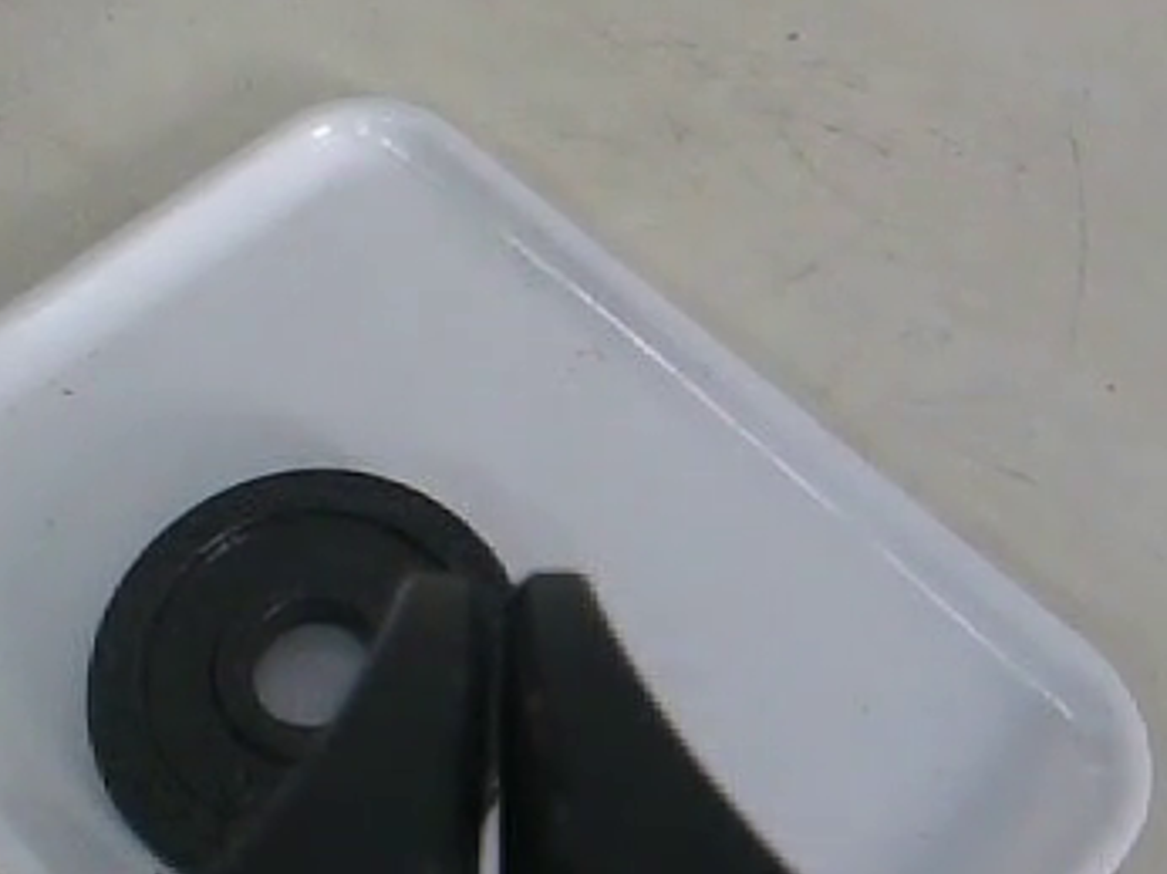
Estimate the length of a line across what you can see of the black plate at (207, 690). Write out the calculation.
Actual size ≈ 8.7 cm
Opposite edges: (106, 781), (398, 486)
Size in the image = sqrt((398 - 106)^2 + (781 - 486)^2) = 415 px
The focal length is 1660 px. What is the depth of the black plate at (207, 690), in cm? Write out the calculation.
Distance from the camera = focal length * actual size / size in the image = 1660 * 8.7 / 415 = 34.8 cm
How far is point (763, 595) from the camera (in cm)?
38.1
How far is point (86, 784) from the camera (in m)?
0.347
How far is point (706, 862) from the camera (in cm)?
7.9
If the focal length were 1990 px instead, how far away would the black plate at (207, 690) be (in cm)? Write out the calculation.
Distance from the camera = focal length * actual size / size in the image = 1990 * 8.7 / 415 = 41.7 cm
